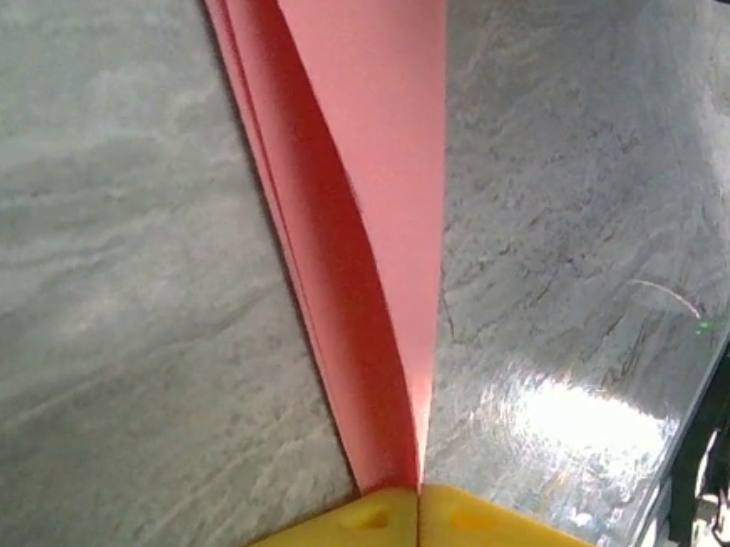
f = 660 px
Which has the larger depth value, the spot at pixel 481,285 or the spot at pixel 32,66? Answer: the spot at pixel 481,285
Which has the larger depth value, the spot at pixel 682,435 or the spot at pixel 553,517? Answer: the spot at pixel 682,435
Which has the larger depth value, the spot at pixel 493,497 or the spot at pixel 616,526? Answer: the spot at pixel 616,526
